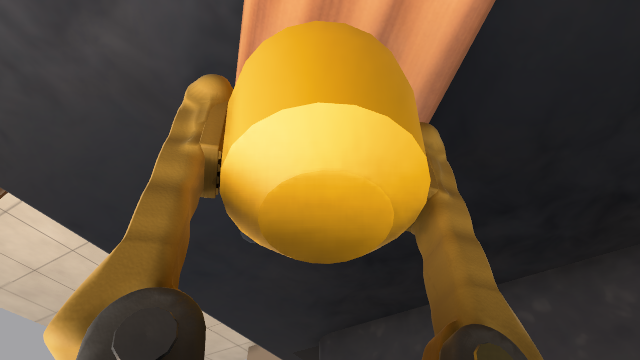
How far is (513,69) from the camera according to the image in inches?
10.37

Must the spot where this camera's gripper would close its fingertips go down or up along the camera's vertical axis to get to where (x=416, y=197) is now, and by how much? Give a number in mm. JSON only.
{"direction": "down", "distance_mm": 24}

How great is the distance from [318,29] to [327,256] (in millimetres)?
70

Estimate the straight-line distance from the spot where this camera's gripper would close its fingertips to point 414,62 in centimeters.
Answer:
11.1

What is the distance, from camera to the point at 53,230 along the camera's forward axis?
142.9 centimetres

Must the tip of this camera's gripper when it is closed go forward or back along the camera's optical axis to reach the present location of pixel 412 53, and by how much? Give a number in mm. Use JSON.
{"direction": "forward", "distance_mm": 70}

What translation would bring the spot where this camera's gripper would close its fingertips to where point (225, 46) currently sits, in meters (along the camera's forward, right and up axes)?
(0.113, -0.071, 0.082)

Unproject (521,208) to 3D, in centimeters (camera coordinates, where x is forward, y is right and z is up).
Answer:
(36.7, 22.7, -3.2)

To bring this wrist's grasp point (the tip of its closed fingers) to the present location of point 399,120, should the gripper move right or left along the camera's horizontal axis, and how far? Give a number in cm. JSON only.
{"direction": "right", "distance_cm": 2.1}

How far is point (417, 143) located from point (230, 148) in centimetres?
4.8

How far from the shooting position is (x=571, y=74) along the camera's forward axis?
0.267m

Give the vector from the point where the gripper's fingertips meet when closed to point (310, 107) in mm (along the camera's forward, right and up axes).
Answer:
(-59, -1, -3)

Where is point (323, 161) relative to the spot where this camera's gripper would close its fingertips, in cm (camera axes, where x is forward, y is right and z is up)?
(-5.9, 0.2, -1.5)

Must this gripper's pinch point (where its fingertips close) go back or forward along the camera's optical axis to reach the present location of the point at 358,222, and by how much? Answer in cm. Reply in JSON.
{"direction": "back", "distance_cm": 4.8}

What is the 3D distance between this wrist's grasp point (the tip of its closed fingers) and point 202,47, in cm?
16.5

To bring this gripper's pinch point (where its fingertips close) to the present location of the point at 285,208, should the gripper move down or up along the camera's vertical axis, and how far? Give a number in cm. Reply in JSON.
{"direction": "down", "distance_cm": 2.7}

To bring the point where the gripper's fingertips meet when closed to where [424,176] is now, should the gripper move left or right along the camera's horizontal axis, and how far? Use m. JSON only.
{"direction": "right", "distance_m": 0.029}

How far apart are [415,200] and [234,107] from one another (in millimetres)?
59

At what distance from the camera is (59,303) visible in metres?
1.811

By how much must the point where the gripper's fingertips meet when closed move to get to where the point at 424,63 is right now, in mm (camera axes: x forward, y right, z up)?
(74, 68, 55)
